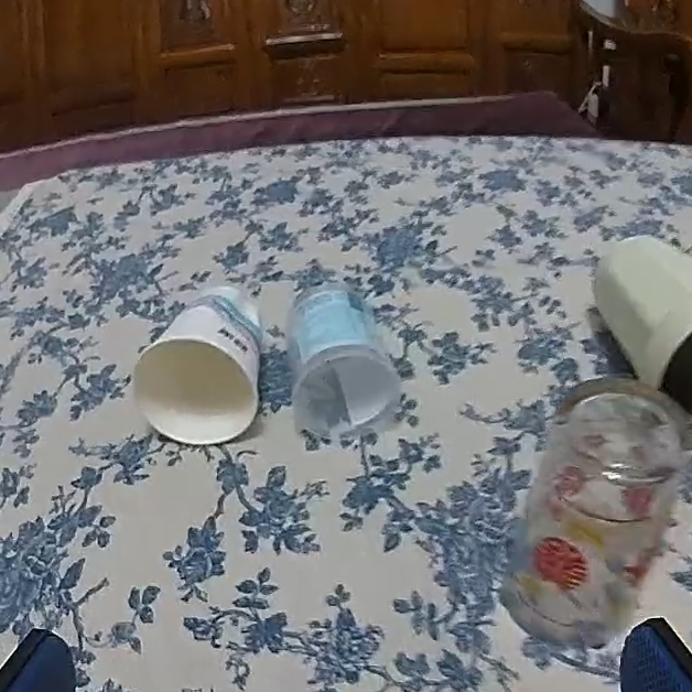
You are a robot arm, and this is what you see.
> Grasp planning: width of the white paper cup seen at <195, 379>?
2.6 inches
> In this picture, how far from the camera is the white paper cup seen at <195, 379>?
14.2 inches
